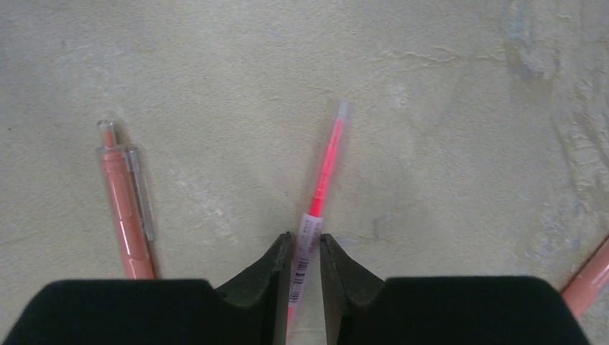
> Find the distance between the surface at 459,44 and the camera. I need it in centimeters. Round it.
About 14 cm.
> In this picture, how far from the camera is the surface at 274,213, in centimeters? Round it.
About 15 cm.
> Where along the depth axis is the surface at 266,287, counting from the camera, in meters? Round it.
About 0.08 m.
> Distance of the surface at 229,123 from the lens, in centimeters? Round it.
About 14 cm.
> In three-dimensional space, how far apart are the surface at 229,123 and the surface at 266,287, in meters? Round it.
About 0.08 m.
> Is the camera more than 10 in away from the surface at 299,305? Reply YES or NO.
NO.
